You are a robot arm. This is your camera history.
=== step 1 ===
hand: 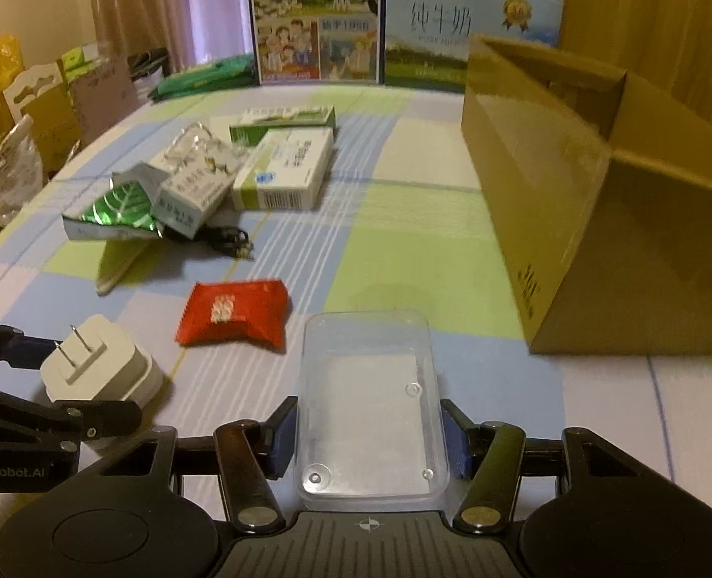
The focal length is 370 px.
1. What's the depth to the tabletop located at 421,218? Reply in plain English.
Roughly 30.8 centimeters.
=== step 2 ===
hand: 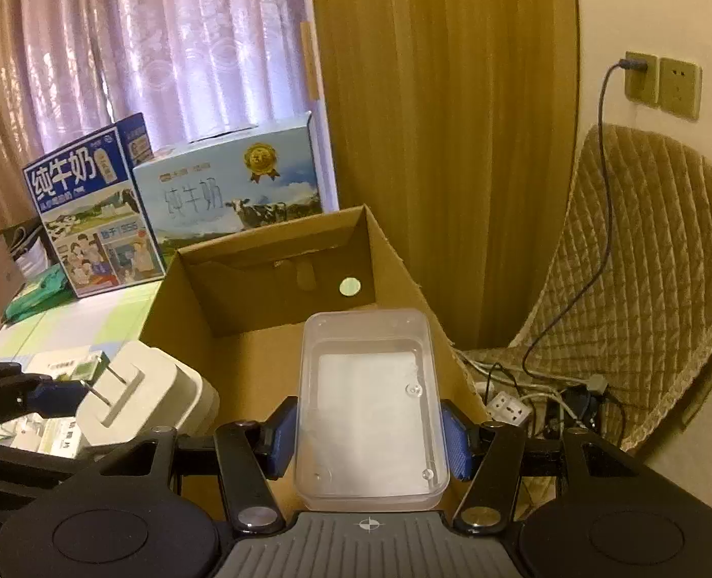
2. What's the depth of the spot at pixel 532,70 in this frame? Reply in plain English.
Close to 58.1 centimeters.
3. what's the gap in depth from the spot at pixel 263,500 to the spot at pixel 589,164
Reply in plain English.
I'd say 49.6 centimeters.
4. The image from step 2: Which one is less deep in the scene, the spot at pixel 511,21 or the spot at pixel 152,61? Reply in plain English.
Looks like the spot at pixel 511,21.
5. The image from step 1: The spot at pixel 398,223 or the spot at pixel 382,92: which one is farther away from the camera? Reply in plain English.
I think the spot at pixel 382,92.
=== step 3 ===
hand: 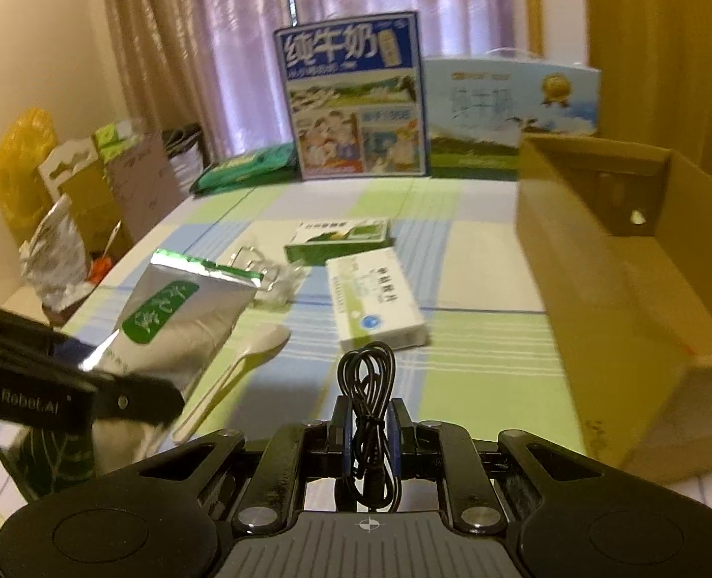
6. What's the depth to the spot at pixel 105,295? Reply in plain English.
It's 46.7 centimeters away.
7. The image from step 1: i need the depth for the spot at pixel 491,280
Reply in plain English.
It's about 25.5 centimeters away.
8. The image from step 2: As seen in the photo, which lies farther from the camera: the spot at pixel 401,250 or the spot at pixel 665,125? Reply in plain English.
The spot at pixel 401,250 is further away.
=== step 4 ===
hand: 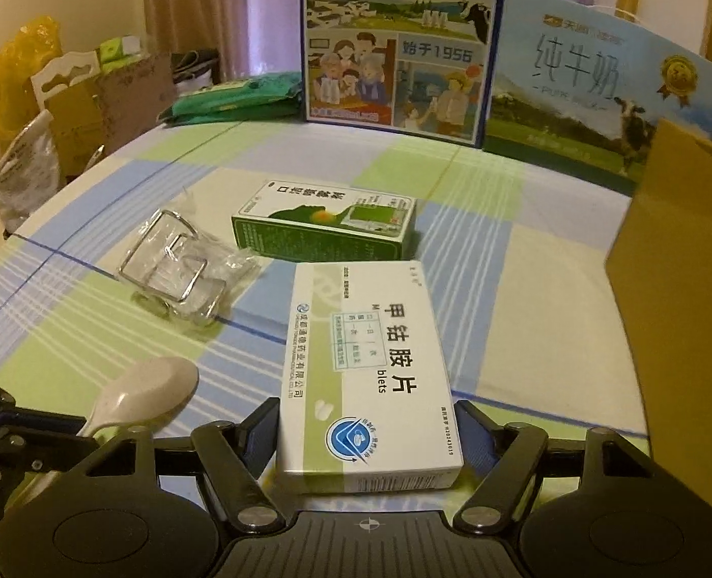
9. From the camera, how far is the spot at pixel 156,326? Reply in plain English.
It's 21.3 centimeters away.
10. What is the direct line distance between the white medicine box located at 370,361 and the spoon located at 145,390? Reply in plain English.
approx 11.3 centimeters
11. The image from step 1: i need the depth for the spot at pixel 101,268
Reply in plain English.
The camera is 27.6 centimeters from the spot at pixel 101,268.
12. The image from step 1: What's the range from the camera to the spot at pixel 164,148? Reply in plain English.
I'd estimate 44.3 centimeters.
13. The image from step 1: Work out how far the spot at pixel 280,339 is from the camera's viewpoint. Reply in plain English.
21.6 centimeters, roughly.
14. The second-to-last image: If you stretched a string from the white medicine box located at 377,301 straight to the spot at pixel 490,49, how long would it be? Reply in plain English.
Around 131.4 centimeters, point to point.
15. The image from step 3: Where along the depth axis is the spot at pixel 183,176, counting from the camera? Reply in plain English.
Approximately 146.0 centimeters.
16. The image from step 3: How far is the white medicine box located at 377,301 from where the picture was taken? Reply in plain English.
It's 33.6 centimeters away.
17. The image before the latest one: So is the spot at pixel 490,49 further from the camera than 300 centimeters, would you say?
no
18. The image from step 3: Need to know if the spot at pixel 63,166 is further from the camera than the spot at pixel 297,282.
yes
